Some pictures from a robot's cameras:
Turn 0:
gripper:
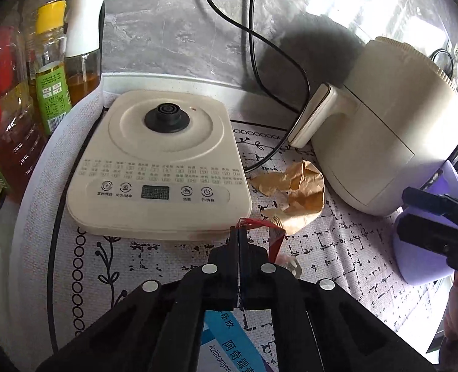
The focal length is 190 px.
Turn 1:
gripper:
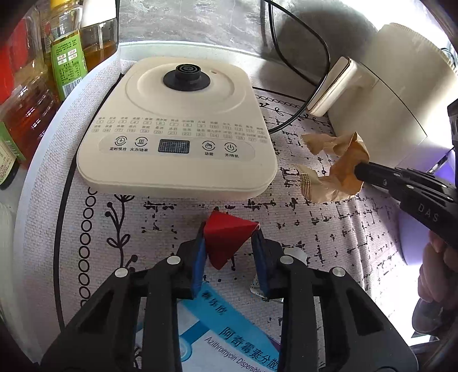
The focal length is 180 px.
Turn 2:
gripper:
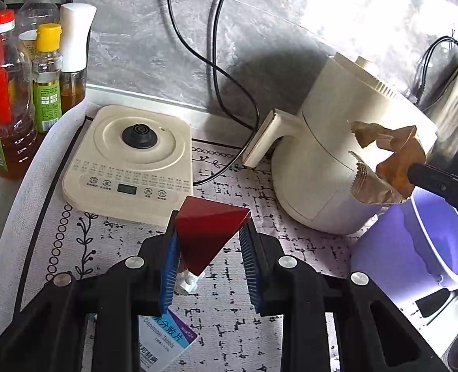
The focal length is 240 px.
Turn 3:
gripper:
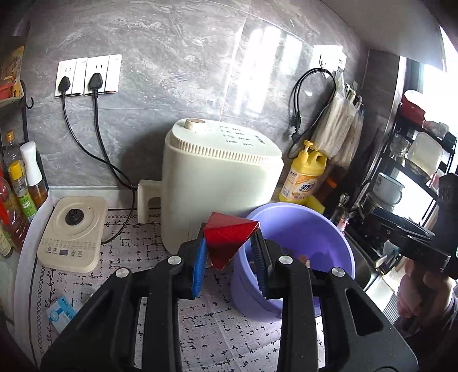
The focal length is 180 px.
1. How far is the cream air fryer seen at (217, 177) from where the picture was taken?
Roughly 0.239 metres from the viewpoint.
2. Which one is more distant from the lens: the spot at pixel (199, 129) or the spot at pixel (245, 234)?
The spot at pixel (199, 129), I'd say.
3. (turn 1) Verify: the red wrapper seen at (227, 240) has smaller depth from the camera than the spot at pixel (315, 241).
Yes
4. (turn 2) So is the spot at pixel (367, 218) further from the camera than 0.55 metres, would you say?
No
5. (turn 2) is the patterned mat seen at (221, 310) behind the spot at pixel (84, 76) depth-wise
No
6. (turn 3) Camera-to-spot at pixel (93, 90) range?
Its depth is about 0.255 metres.
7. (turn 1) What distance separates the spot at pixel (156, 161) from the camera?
The camera is 0.118 metres from the spot at pixel (156, 161).
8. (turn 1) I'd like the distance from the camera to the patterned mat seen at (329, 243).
Maybe 0.152 metres.
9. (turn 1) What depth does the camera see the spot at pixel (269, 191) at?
About 0.164 metres from the camera.
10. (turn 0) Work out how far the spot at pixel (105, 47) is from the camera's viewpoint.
0.182 metres.
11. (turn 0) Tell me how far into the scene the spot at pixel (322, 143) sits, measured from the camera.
Estimated at 0.279 metres.
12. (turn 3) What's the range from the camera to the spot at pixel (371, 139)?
It's roughly 0.517 metres from the lens.
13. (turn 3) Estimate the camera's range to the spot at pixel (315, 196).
Close to 0.682 metres.
